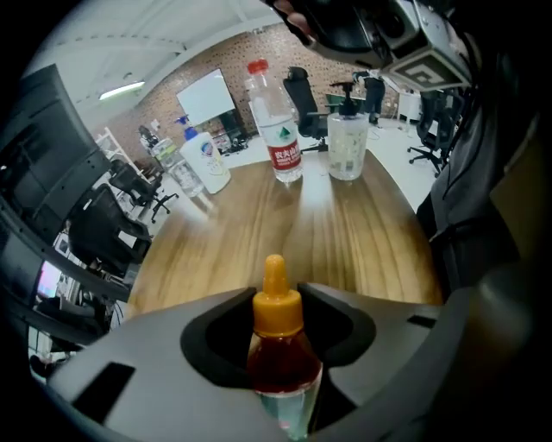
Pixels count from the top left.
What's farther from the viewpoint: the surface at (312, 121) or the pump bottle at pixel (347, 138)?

the surface at (312, 121)

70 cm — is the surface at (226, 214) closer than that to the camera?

yes

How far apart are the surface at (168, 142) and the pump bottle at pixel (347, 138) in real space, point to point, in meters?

0.462 m

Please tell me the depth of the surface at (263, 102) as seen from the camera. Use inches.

7.3 in

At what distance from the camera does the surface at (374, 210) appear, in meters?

0.205 m

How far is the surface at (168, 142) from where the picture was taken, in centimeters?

28.9 cm

